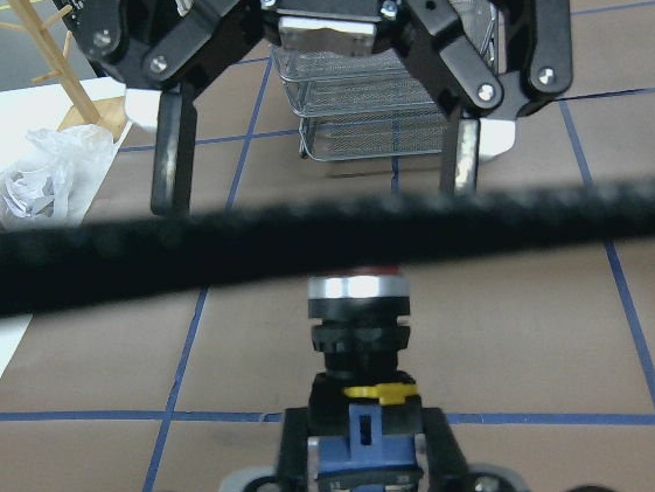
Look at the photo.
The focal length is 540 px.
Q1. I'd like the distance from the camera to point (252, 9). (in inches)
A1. 6.5

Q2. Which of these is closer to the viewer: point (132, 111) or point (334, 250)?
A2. point (334, 250)

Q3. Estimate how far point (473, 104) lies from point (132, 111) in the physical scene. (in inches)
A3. 4.0

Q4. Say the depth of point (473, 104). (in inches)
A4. 6.2

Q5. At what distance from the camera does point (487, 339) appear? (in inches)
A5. 22.1

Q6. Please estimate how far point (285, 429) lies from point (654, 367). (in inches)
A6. 19.2

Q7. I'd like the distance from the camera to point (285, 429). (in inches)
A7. 5.7

